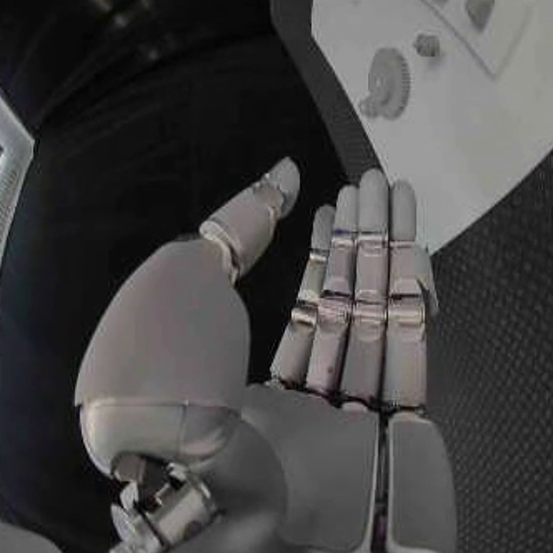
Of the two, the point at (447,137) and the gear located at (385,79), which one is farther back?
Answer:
The gear located at (385,79).
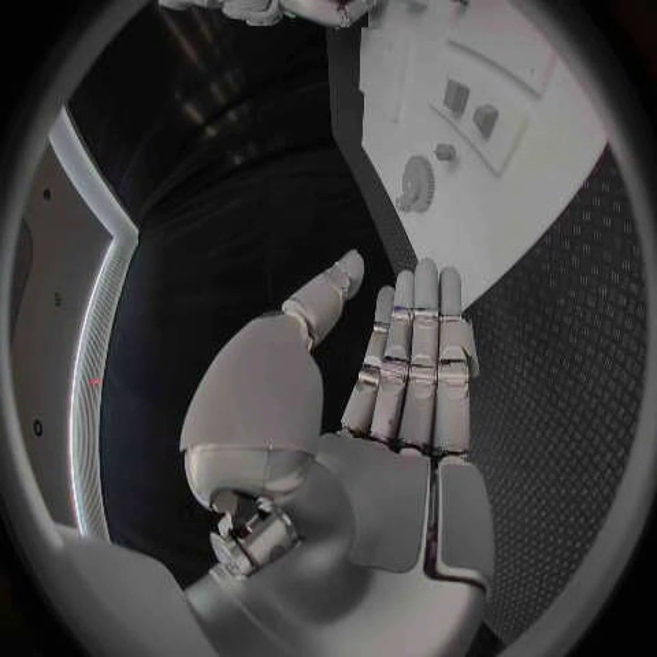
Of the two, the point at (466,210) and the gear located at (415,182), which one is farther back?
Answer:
The gear located at (415,182).
